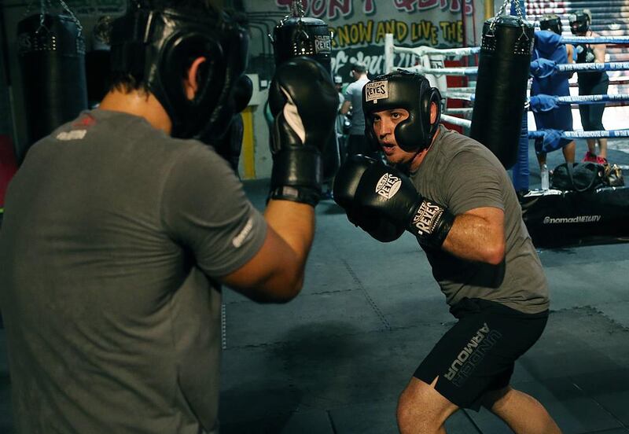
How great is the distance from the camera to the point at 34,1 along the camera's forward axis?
977 cm

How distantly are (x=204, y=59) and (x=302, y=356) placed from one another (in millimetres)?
2680

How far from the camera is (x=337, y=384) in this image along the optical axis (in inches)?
132

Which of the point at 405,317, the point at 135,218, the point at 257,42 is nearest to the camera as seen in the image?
the point at 135,218

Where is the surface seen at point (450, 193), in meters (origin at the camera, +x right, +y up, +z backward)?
(0.44, 0.08, -2.25)

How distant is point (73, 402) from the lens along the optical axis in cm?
123

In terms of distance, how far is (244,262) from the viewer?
1.18 metres

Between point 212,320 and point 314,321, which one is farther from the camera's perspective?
point 314,321

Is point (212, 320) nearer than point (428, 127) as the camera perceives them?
Yes

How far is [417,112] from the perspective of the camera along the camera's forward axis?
2418mm

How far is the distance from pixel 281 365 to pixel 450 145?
1729 mm

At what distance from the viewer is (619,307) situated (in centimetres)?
425

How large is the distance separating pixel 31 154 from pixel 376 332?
2981 mm

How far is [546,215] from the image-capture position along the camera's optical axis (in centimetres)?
507

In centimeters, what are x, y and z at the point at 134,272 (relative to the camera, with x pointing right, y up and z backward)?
(-30, -9, -117)

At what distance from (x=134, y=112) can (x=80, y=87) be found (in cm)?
324

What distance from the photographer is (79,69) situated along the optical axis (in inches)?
167

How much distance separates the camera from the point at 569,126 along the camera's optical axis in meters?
7.21

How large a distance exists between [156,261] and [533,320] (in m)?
1.50

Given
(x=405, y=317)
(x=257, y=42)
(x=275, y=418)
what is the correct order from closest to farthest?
(x=275, y=418), (x=405, y=317), (x=257, y=42)

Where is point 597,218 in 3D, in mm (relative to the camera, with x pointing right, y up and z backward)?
(2051, -9, -5062)

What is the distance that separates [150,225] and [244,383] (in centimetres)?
243

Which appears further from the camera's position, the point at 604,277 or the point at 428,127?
the point at 604,277
